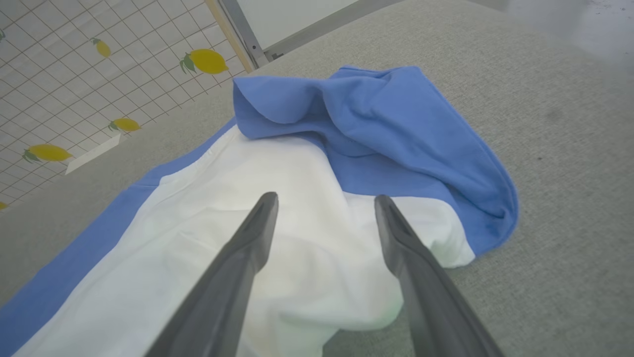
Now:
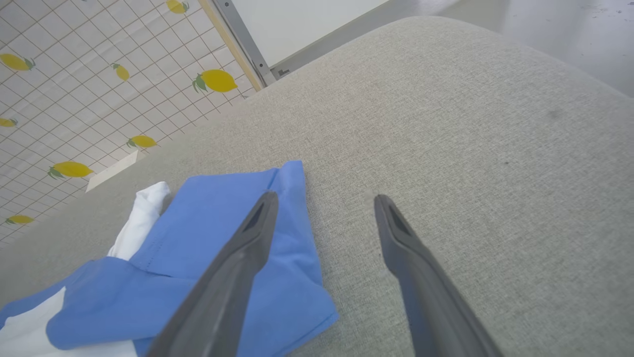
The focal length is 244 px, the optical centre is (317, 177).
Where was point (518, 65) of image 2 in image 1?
[545, 51]
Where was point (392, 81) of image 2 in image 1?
[405, 63]
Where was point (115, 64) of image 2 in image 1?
[95, 39]
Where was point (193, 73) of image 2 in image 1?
[181, 52]
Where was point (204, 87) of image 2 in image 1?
[192, 68]
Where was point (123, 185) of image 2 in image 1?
[98, 171]
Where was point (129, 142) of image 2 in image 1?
[110, 124]
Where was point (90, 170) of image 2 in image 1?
[69, 154]
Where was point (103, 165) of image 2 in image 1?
[83, 149]
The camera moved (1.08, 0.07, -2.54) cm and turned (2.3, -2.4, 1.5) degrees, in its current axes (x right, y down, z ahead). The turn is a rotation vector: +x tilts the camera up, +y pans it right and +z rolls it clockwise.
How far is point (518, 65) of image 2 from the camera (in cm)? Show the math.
Same point in image 1: (545, 51)
Lens distortion: too large to triangulate
Depth by eye ≈ 21.1 cm
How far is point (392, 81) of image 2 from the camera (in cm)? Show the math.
Same point in image 1: (405, 63)
Lens distortion: small
Corrected for the turn = (405, 63) rotated by (-2.3, 2.4, -1.5) degrees = (412, 71)
Shift in x = 412 − 392 = 20 px
Pixels from centre = 412 − 317 = 95 px
Depth = (focal length × move right − pixels from centre × move ahead) / shift = (244 × 1.08 − 95 × (-2.54)) / 20 = (263.52 − (-241.3)) / 20 = 504.82 / 20 = 25.2 cm
